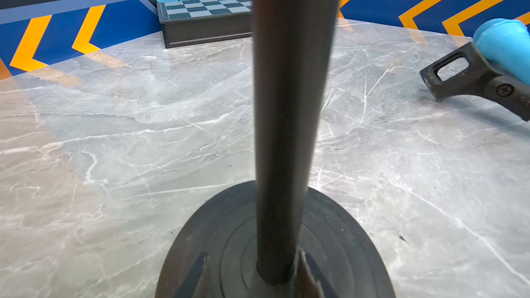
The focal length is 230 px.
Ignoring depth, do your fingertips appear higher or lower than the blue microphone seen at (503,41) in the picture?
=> lower
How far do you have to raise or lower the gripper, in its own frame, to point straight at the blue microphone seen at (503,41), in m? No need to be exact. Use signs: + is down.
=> -0.06
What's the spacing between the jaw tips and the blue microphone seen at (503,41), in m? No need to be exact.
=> 0.41
